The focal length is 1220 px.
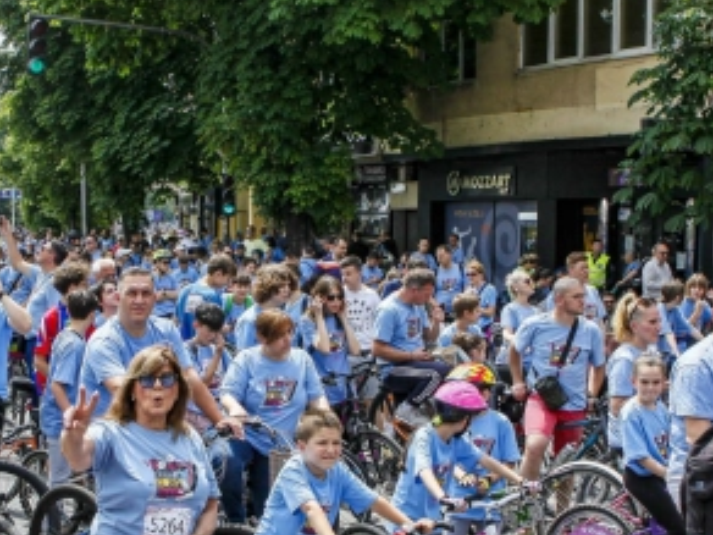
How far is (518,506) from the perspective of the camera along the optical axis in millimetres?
7094

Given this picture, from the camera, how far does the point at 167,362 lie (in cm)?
498

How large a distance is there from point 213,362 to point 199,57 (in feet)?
56.8

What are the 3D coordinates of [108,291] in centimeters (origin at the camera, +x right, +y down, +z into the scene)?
(-240, 24, 1163)

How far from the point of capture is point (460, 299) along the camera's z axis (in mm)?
10862

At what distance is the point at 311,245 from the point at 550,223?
4.84 m

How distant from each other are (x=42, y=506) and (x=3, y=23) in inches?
1086

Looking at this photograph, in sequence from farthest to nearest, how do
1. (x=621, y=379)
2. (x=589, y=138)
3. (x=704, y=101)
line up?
(x=589, y=138) > (x=704, y=101) > (x=621, y=379)

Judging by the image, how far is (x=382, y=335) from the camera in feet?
37.5

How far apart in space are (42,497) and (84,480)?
543mm

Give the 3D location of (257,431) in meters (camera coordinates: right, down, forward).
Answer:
(-0.64, 1.05, 7.78)

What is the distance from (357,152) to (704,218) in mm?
12550

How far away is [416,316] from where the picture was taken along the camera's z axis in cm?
1165

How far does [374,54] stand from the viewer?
21.7m

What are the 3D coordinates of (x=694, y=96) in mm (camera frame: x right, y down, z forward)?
(4383, -2220, 16447)

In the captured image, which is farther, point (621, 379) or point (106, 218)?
point (106, 218)

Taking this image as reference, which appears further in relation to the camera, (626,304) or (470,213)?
(470,213)

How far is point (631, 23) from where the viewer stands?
2357 centimetres

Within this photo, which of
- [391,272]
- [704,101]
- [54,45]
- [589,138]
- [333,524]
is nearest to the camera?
[333,524]

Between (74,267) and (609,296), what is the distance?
47.2ft

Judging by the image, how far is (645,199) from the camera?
17247 millimetres

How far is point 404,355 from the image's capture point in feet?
37.1

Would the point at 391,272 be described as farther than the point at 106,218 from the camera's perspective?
No
